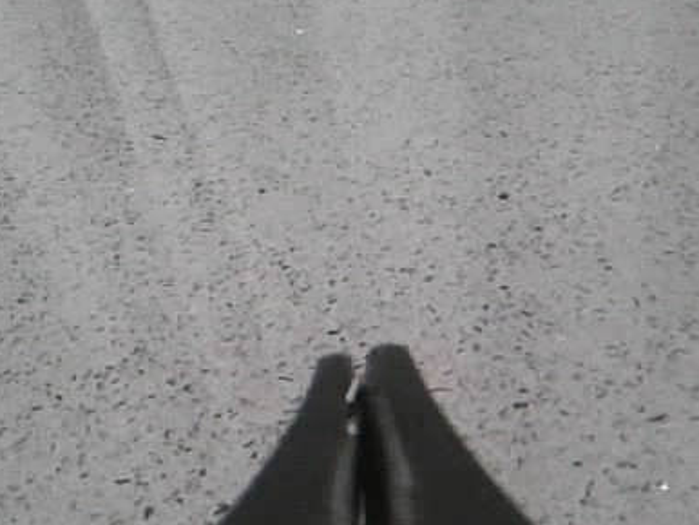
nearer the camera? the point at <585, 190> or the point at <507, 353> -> The point at <507, 353>
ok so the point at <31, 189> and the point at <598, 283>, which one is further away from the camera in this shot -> The point at <31, 189>
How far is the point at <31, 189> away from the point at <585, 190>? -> 6.9 inches
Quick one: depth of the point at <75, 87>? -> 13.9 inches
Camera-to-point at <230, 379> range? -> 8.4 inches
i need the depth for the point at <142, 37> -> 15.4 inches
